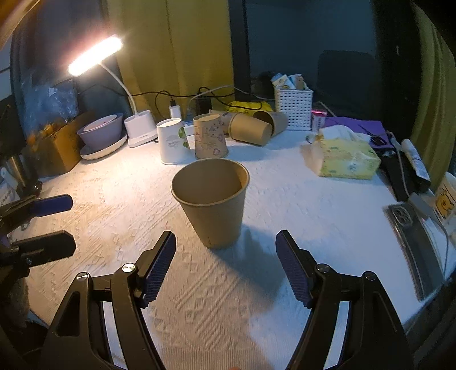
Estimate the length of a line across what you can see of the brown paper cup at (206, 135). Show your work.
Physical span ~ 5.8 cm
Endpoints: (194, 137), (224, 134)
Apparent span = sqrt((224 - 194)**2 + (137 - 134)**2) = 30 px
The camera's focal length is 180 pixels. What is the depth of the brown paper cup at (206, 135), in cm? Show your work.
Distance = focal length * physical span / apparent span = 180 * 5.8 / 30 = 34.8 cm
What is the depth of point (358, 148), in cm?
23.7
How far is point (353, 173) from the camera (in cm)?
24.5
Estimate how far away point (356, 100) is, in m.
0.62
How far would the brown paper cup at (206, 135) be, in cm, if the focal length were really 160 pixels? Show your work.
Distance = focal length * physical span / apparent span = 160 * 5.8 / 30 = 30.9 cm
